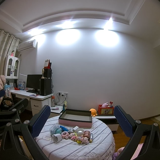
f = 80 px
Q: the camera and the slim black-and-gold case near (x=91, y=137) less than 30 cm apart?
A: no
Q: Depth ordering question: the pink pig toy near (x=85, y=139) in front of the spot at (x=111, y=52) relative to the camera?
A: yes
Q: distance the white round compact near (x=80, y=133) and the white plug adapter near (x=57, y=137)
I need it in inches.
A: Straight line: 6 in.
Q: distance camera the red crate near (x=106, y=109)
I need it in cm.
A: Maybe 142 cm.
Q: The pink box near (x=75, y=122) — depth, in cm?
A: The pink box near (x=75, y=122) sits about 53 cm away.
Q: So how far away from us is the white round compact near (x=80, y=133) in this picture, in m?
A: The camera is 0.39 m from the white round compact near (x=80, y=133).
